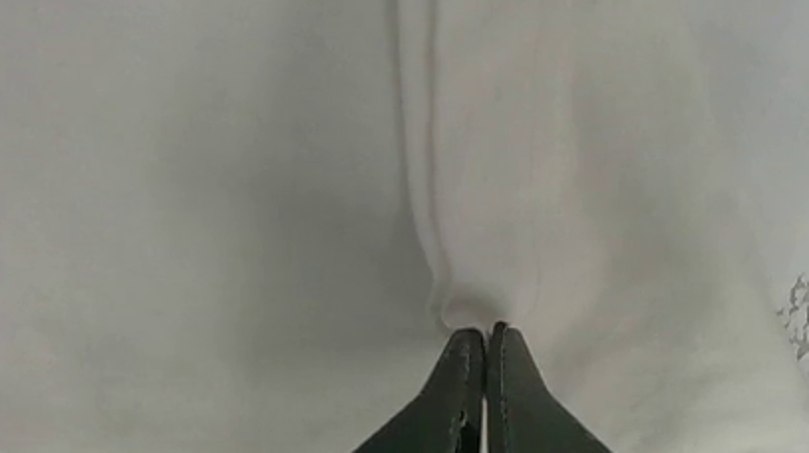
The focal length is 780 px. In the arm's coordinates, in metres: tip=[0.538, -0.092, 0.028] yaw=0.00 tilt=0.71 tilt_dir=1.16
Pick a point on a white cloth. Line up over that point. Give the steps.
White cloth: pixel (273, 62)
Spot straight below the gripper: (468, 332)
Gap right in the picture ≈ -0.035 m
Gap up in the picture ≈ 0.054 m
Picture right, in the arm's axes = (cos(yaw), sin(yaw)) = (cos(0.00), sin(0.00)) = (1.000, 0.000)
Picture up, in the arm's axes = (-sin(yaw), cos(yaw)) = (0.000, 1.000)
Move = gap right * picture right + gap up * picture up = -0.035 * (1.000, 0.000) + 0.054 * (0.000, 1.000) = (-0.035, 0.054) m
Goal = tip + move = (0.538, -0.092) + (-0.035, 0.054) = (0.503, -0.038) m
Length of the move = sqrt((-0.035)^2 + 0.054^2) = 0.064 m
Already lined up (within 0.02 m)? 0.064 >= 0.02, so no
